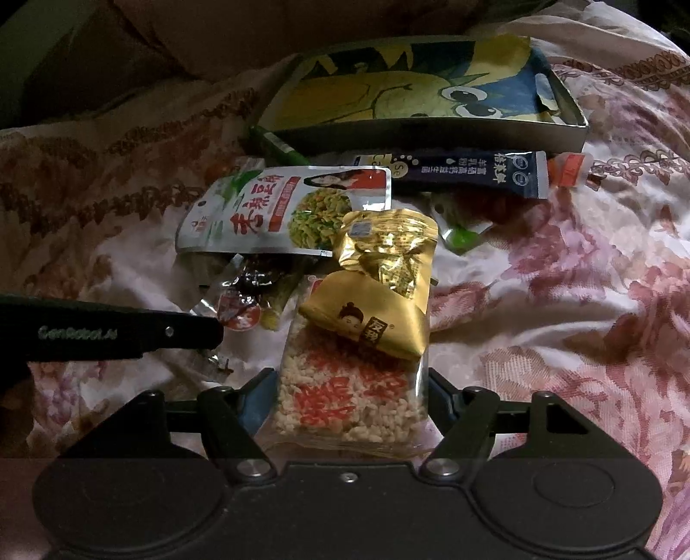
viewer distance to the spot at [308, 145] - 29.2 cm.
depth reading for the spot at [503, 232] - 21.1 cm.
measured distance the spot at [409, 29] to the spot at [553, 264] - 66.4 cm.
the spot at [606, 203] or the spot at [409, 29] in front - The spot at [606, 203].
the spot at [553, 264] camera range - 17.5 cm.
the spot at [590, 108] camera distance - 24.2 cm.
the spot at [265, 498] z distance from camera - 4.7 cm.
